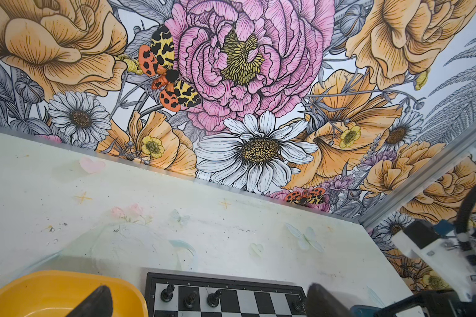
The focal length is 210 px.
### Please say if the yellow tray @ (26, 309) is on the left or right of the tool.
Left, as far as I can tell.

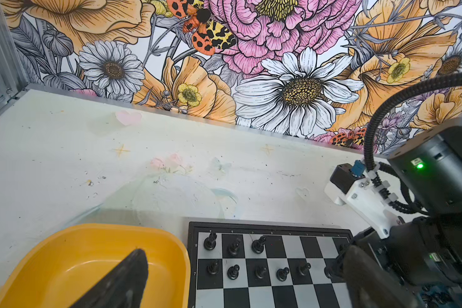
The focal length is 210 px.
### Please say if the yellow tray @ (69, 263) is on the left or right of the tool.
Left, as far as I can tell.

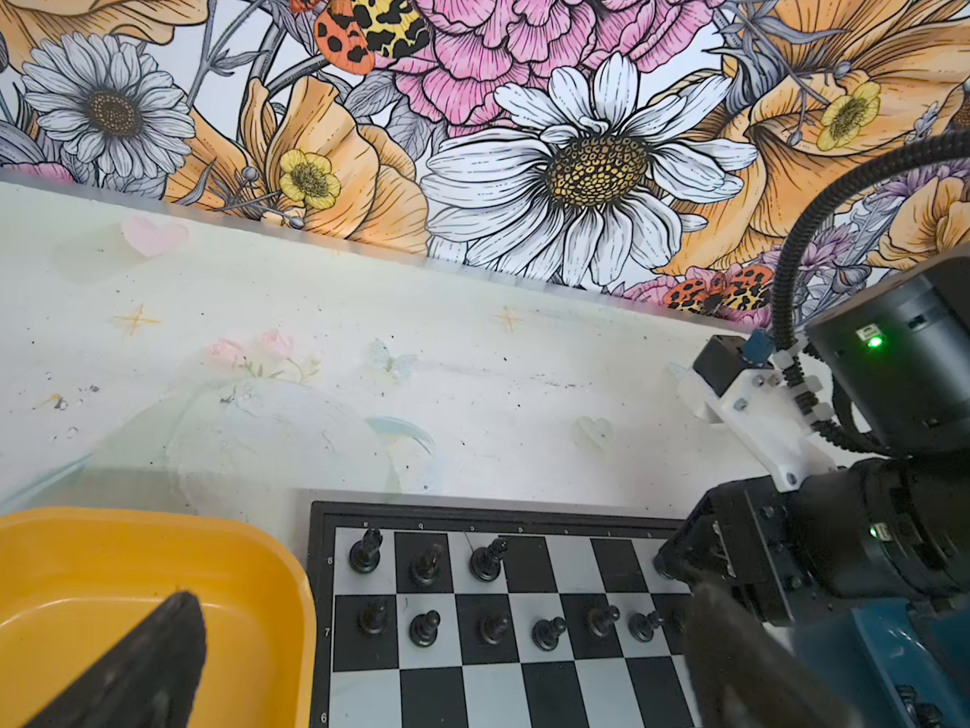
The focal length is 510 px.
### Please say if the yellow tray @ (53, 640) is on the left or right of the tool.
Left, as far as I can tell.

